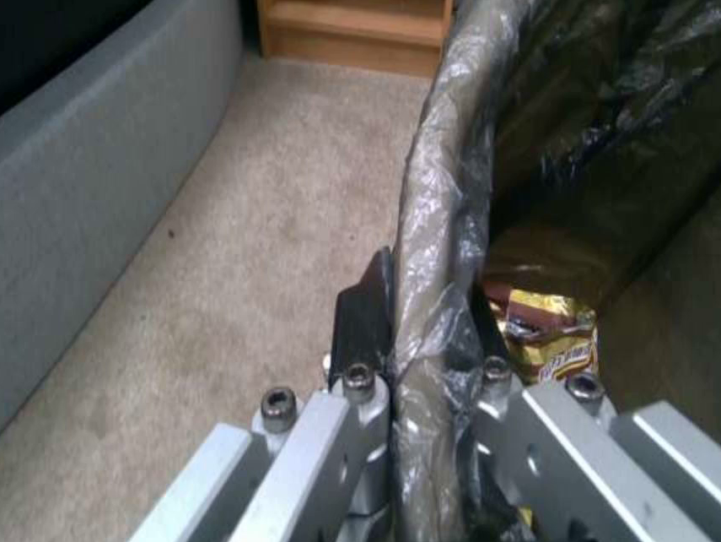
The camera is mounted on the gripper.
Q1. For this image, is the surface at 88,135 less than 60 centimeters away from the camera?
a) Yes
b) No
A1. a

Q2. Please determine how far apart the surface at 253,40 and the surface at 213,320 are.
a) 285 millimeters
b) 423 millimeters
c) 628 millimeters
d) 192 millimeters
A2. c

